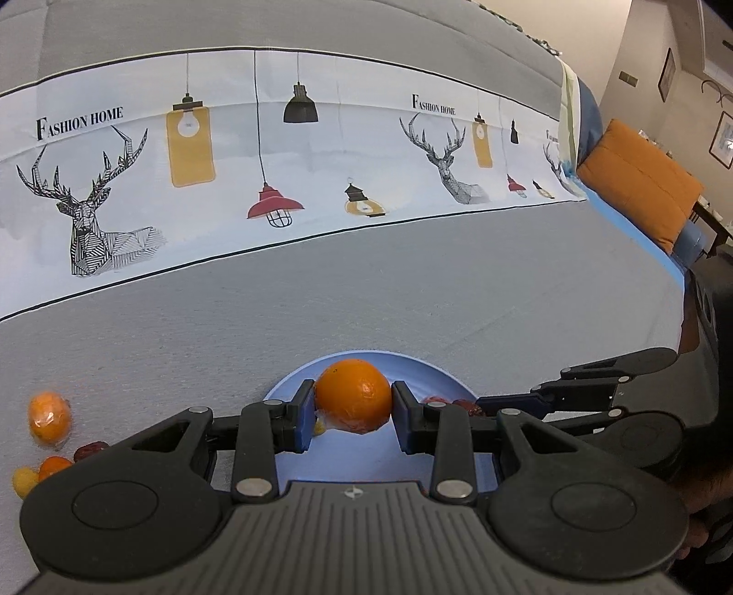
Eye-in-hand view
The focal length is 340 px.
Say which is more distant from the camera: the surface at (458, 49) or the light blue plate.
the surface at (458, 49)
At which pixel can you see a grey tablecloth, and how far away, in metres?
(367, 293), 0.37 m
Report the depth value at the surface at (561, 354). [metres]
approx. 0.37 m
